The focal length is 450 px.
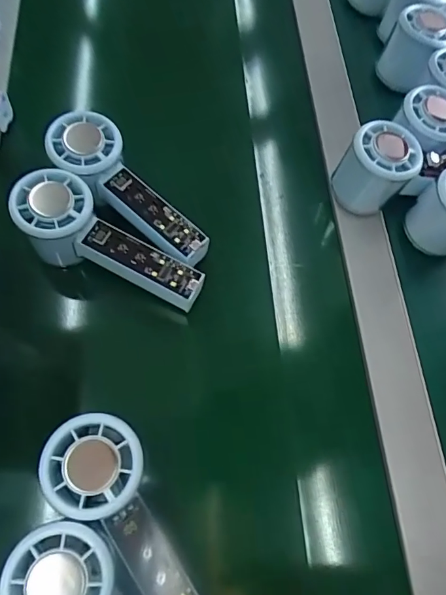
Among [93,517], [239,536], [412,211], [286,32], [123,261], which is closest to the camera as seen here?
[93,517]

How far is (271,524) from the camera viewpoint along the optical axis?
2.195 feet

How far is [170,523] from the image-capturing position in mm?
654

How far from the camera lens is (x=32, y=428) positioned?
1.427 ft

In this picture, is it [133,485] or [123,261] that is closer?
[133,485]

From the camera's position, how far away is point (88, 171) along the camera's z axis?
0.344 meters

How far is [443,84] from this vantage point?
0.394 m

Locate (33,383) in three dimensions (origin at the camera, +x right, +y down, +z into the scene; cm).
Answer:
(-18.8, 8.5, 44.4)

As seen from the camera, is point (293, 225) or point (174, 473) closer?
point (293, 225)

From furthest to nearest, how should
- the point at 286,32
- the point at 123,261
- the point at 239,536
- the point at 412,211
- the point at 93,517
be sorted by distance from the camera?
the point at 286,32
the point at 239,536
the point at 412,211
the point at 123,261
the point at 93,517

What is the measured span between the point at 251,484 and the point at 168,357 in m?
0.231

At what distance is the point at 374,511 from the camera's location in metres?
0.653

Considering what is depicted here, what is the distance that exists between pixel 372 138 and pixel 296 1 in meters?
0.457

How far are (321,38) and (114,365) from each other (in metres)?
0.659

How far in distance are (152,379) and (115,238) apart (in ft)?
1.210

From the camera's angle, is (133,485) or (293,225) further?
(293,225)

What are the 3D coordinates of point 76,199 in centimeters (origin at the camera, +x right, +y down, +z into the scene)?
(-11.0, -7.4, 33.7)

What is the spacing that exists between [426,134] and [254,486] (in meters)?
0.536

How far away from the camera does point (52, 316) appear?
1.958 ft

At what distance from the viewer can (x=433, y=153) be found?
372mm

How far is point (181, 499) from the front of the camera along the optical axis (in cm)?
66.5

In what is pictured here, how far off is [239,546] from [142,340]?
333 mm

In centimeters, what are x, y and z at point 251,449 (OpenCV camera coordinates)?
(4.3, 23.1, 68.3)
